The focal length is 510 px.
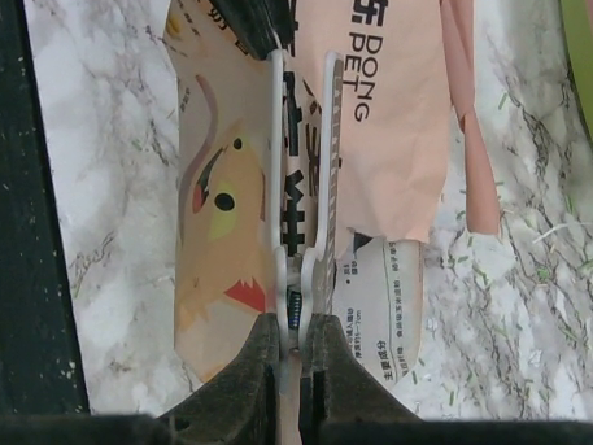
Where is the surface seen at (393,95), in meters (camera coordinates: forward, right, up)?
(0.206, 0.039, 0.050)

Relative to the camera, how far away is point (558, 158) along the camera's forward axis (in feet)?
1.050

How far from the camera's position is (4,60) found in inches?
13.11

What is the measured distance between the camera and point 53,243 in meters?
0.319

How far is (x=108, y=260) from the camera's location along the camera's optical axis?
0.316 meters

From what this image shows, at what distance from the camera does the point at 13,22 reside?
13.21 inches

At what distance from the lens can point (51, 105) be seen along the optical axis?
0.329 m

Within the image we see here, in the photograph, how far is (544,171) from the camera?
1.047 feet

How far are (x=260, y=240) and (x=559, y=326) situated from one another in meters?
0.216

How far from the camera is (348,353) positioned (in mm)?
110

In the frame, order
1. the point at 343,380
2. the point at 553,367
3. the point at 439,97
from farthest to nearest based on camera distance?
the point at 553,367, the point at 439,97, the point at 343,380

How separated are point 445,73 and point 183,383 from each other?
226 mm

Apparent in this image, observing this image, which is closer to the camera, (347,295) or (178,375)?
(347,295)

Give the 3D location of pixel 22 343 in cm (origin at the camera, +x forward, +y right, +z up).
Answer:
(31.1, -16.6, -7.3)

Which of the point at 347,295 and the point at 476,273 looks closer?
the point at 347,295

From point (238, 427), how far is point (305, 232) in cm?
9.5

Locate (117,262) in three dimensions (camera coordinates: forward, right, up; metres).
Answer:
(0.316, -0.109, -0.025)

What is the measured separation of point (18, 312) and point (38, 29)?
17.6 centimetres

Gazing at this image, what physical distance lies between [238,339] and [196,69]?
0.112 meters

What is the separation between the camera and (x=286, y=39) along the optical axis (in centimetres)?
15.8

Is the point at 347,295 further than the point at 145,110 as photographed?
No

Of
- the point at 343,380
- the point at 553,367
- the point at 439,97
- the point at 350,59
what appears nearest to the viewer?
the point at 343,380

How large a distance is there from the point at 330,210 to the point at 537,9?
25.9cm
